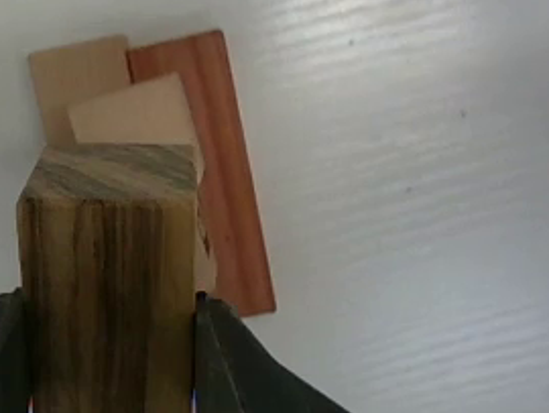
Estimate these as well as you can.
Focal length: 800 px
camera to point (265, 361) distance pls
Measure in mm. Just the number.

106

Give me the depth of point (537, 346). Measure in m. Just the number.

0.275

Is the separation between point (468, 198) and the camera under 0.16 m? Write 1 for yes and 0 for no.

0

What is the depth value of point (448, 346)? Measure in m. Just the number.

0.273

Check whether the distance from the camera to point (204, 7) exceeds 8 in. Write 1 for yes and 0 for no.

1

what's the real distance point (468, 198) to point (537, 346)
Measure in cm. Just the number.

5.5

